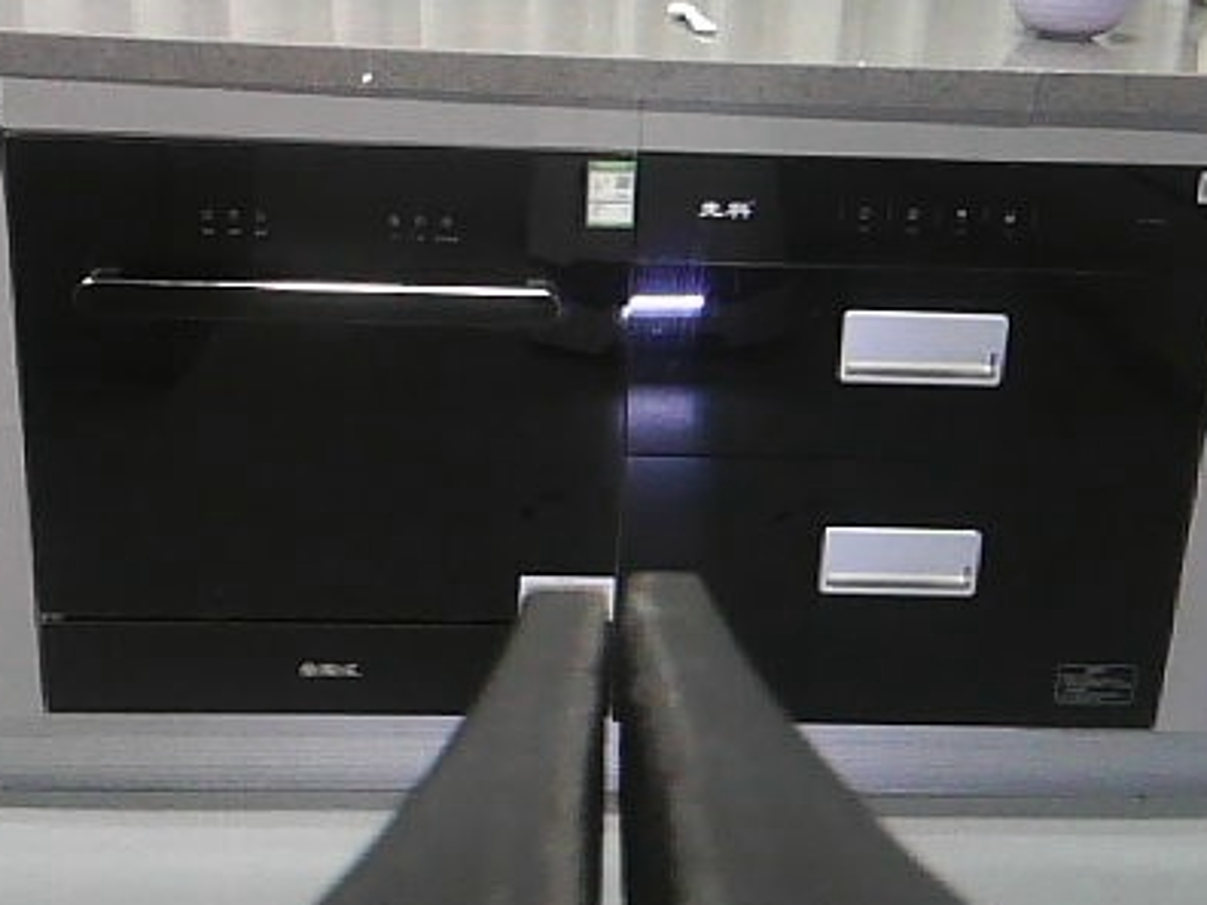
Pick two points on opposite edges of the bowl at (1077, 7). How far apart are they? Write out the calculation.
Actual size ≈ 11.6 cm
Edges: (1013, 7), (1129, 7)
Size in pixels = 1129 - 1013 = 116 px
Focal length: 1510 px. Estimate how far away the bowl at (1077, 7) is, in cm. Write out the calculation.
Depth = focal length · actual size / size in pixels = 1510 · 11.6 / 116 = 151.0 cm
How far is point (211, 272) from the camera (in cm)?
144.1
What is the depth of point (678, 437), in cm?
152.0
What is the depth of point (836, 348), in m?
1.498
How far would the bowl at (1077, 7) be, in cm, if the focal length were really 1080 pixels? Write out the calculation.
Depth = focal length · actual size / size in pixels = 1080 · 11.6 / 116 = 108.0 cm
